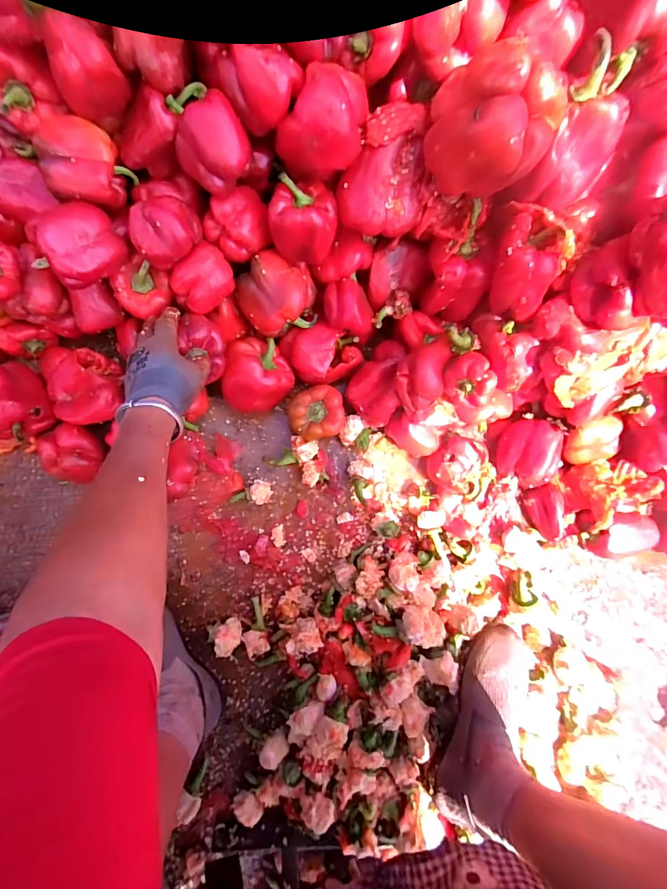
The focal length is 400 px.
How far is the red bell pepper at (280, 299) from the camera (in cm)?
51.6
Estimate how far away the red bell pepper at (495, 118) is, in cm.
37.2
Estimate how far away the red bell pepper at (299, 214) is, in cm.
46.9
